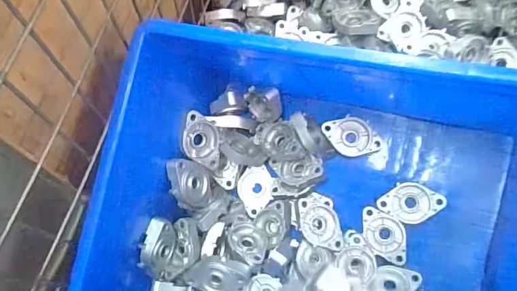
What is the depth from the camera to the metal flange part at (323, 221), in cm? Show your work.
Edge pixels: (313, 192), (327, 248)
Physical size parallel to the image plane ≈ 9.2 cm
Size in the image = √((327 - 313)² + (248 - 192)²) = 58 px
Focal length ≈ 420 px
Depth = focal length · physical size / size in the image = 420 · 9.2 / 58 = 66.6 cm
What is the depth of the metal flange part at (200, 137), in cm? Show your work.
Edge pixels: (191, 110), (215, 170)
Physical size parallel to the image plane ≈ 10.1 cm
Size in the image = √((215 - 191)² + (170 - 110)²) = 65 px
Depth = focal length · physical size / size in the image = 420 · 10.1 / 65 = 65.3 cm
